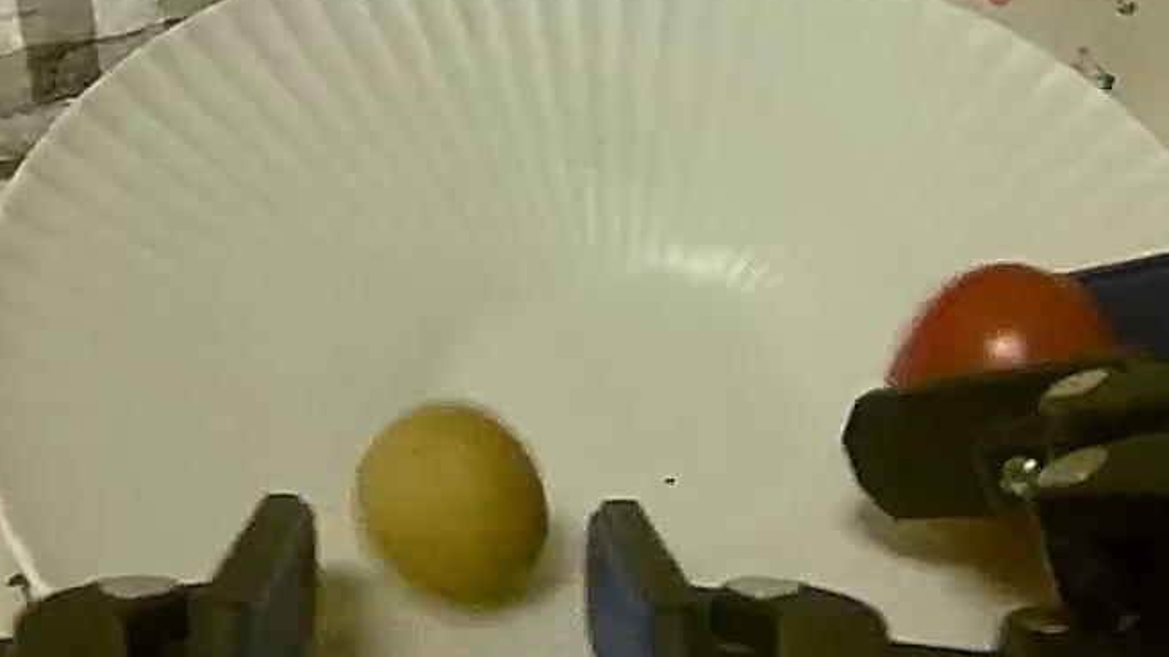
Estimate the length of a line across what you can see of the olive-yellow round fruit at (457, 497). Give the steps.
Actual size ≈ 2.1 cm
Edge pixels: (404, 578), (504, 428)
Apparent size = √((504 - 404)² + (578 - 428)²) = 180 px
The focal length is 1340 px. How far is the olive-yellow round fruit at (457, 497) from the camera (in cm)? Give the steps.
Depth = focal length × actual size / apparent size = 1340 × 2.1 / 180 = 15.6 cm
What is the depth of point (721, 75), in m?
0.269
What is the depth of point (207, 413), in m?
0.201
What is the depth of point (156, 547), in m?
0.170
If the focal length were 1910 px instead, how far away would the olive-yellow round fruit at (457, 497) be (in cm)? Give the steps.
Depth = focal length × actual size / apparent size = 1910 × 2.1 / 180 = 22.3 cm
